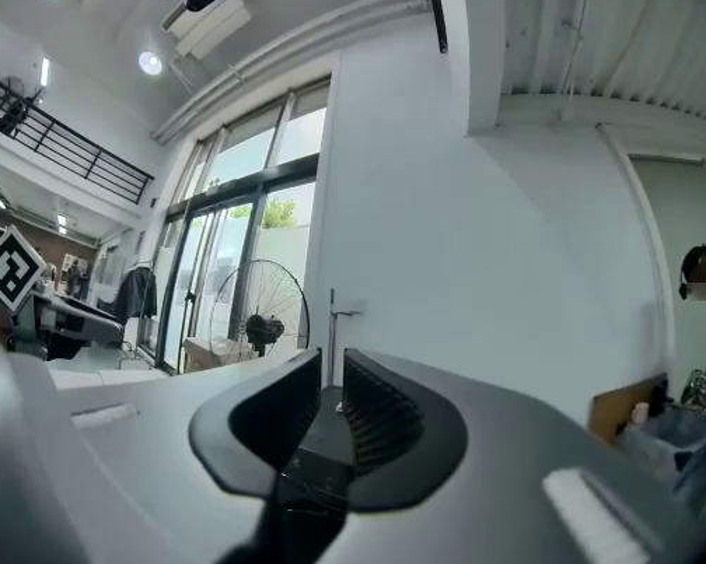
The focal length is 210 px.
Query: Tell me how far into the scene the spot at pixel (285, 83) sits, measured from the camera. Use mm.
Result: around 2318mm
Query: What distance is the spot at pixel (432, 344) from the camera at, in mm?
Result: around 1084mm
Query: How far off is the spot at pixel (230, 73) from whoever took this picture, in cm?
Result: around 209.6cm
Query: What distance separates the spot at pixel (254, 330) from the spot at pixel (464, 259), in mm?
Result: around 1204mm
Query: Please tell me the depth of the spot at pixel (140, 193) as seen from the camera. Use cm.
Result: around 303.3cm
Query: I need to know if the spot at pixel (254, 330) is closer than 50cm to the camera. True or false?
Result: false
